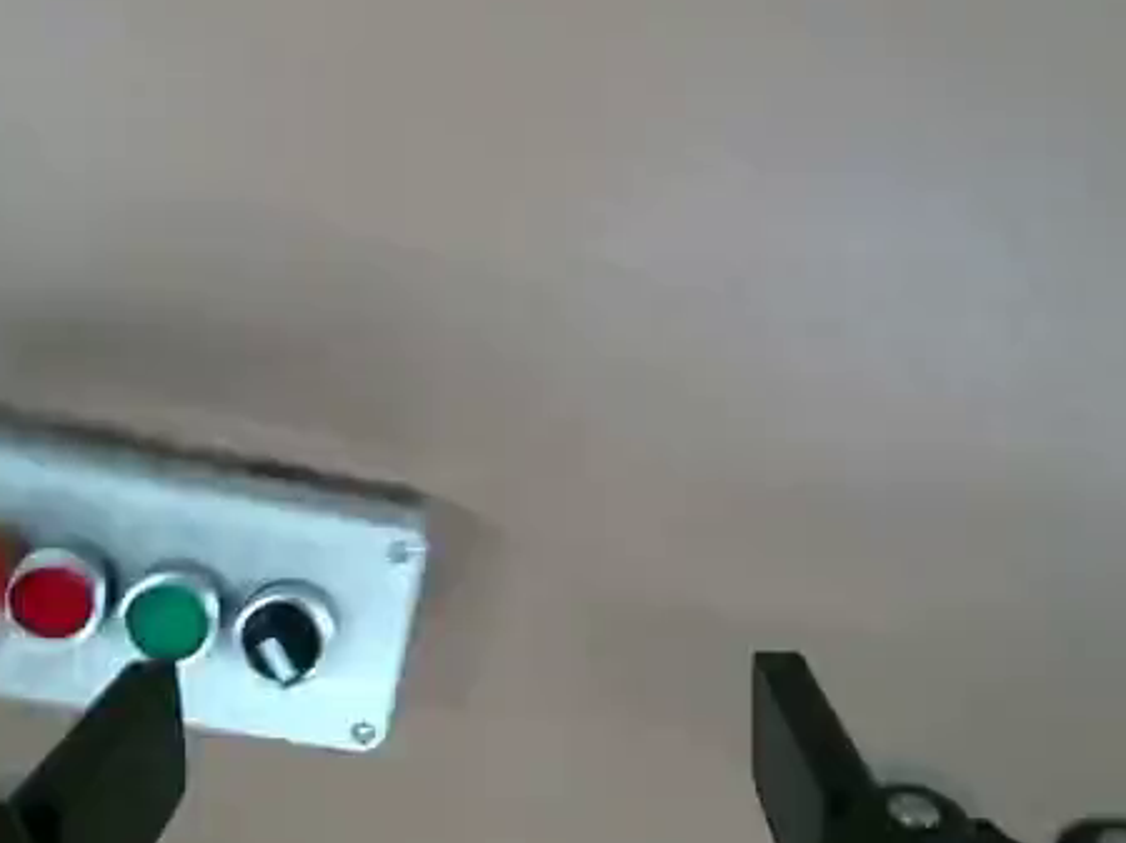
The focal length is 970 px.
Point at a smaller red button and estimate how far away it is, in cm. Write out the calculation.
Pixel: (61, 586)
Edges: (8, 595), (106, 595)
Apparent span = 106 − 8 = 98 px
Actual span ≈ 2.7 cm
Distance = focal length × actual span / apparent span = 970 × 2.7 / 98 = 26.7 cm
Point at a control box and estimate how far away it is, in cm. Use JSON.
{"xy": [16, 556], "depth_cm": 28.2}
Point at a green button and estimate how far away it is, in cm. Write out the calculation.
Pixel: (166, 606)
Edges: (126, 616), (213, 616)
Apparent span = 213 − 126 = 87 px
Actual span ≈ 2.6 cm
Distance = focal length × actual span / apparent span = 970 × 2.6 / 87 = 29.0 cm
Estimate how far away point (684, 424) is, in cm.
37.3
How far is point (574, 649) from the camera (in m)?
0.372
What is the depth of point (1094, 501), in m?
0.390
